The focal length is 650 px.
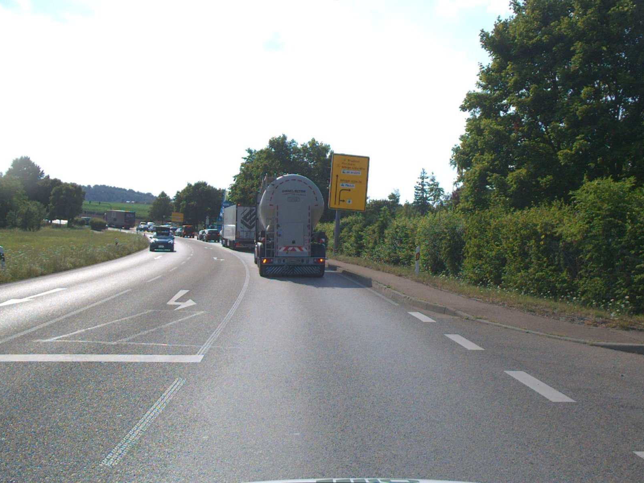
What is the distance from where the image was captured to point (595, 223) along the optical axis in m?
13.5

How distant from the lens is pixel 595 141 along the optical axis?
17.8m

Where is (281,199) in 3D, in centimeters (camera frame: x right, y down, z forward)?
(-153, -151, 2460)

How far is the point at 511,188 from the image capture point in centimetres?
2072

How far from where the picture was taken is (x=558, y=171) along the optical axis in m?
20.3

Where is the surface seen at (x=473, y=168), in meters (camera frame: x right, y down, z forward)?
(5.65, -2.60, 24.12)

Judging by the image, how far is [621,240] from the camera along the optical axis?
42.5 feet

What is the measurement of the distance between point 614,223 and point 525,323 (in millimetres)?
3398

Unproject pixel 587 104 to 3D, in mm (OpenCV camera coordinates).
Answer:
(9308, -4566, 22578)

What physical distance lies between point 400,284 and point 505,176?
609cm

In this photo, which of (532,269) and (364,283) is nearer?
(532,269)

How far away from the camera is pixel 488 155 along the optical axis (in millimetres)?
22789

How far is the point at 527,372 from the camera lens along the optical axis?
771cm

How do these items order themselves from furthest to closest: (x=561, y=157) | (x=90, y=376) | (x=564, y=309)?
(x=561, y=157), (x=564, y=309), (x=90, y=376)

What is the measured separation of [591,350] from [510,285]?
7.27 metres

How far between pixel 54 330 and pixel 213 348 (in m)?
3.20

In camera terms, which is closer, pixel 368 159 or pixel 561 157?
pixel 561 157

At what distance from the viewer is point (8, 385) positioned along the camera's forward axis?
6.71 m

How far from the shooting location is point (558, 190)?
67.7 ft

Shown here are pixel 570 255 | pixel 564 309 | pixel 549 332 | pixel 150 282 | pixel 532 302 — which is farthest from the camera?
pixel 150 282

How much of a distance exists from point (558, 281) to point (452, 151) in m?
12.7

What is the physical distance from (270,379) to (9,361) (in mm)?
3371

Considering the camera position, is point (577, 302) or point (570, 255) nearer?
point (577, 302)
